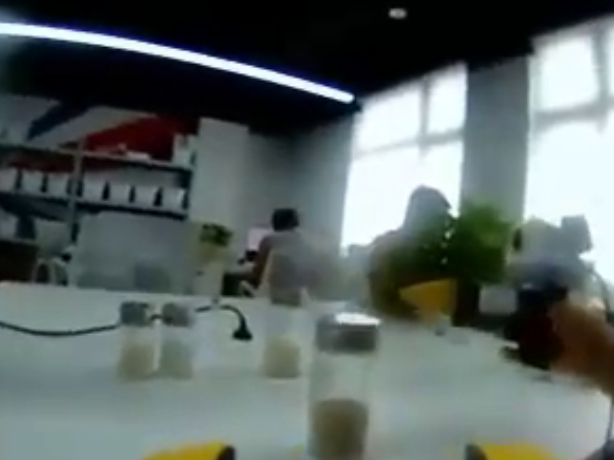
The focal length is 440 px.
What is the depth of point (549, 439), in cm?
41.3
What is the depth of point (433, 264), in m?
1.23
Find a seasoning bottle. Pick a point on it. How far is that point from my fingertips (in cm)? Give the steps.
Where the fingertips would meet: at (343, 423), depth: about 12.4 cm
Seasoning bottle: at (344, 334), depth: about 35.2 cm
Forward = object depth - fingertip depth = 35.2 - 12.4 = 22.8 cm
Right of the fingertips: about -0.4 cm
Down from the fingertips: about 1.5 cm
Total distance = sqrt(forward^2 + right^2 + down^2) = sqrt(22.8^2 + (-0.4)^2 + 1.5^2) = 22.9 cm
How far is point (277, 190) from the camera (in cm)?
575.9
